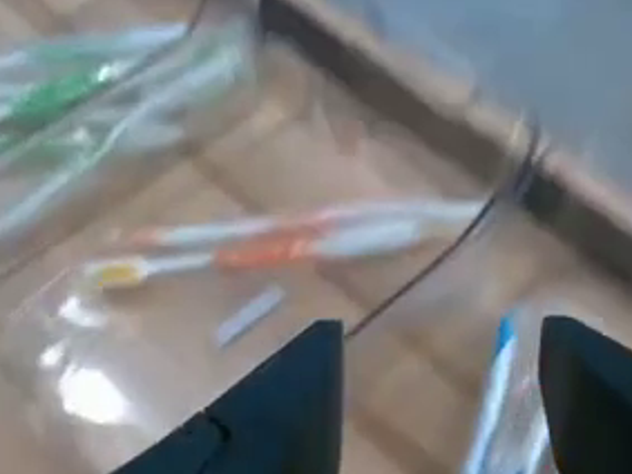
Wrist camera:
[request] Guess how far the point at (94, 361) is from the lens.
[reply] 36.8 centimeters.
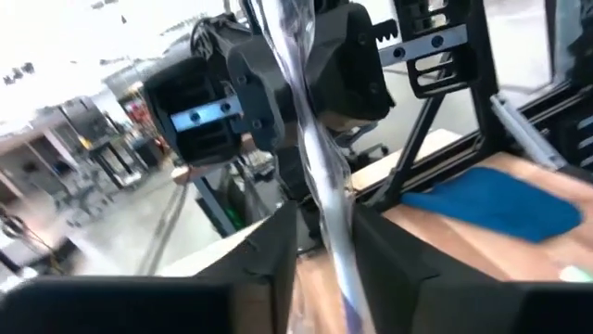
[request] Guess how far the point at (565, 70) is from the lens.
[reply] 61.4 centimeters.
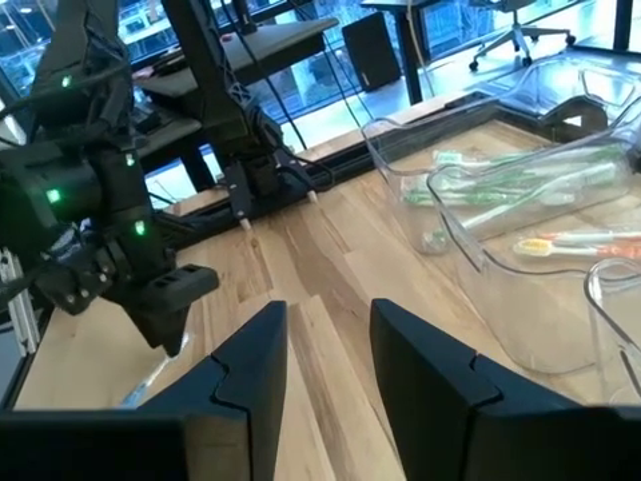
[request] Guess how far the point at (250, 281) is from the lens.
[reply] 52.2 centimeters.
